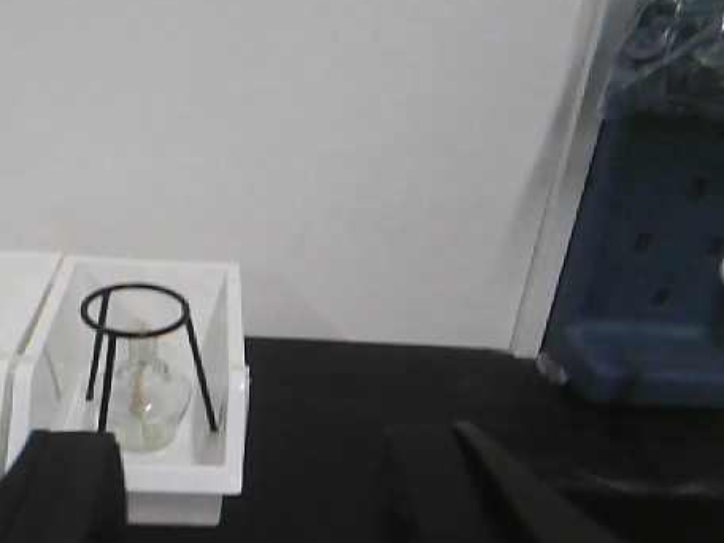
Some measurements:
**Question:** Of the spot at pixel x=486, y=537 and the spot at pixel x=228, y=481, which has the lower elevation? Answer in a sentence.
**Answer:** The one that's lower is the spot at pixel x=228, y=481.

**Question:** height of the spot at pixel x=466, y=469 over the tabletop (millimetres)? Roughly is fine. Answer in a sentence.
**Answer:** Measured up from the tabletop, the spot at pixel x=466, y=469 is at 354 millimetres.

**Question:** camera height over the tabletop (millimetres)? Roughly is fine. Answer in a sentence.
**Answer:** The lens's height over the tabletop is 423 millimetres.

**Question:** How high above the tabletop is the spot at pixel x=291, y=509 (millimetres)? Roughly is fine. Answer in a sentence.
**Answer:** Measured up from the tabletop, the spot at pixel x=291, y=509 is at 0 millimetres.

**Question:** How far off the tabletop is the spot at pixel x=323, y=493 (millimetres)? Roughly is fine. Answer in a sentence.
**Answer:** The spot at pixel x=323, y=493 is 0 millimetres above the tabletop.

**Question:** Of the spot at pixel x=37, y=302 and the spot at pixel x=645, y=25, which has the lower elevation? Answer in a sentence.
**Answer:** The one that's lower is the spot at pixel x=37, y=302.

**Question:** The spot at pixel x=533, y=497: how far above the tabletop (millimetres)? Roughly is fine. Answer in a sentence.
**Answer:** The spot at pixel x=533, y=497 is 360 millimetres above the tabletop.

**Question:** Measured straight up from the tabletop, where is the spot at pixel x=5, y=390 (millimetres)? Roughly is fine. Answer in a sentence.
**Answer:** Relative to the tabletop, the height of the spot at pixel x=5, y=390 is 100 millimetres.

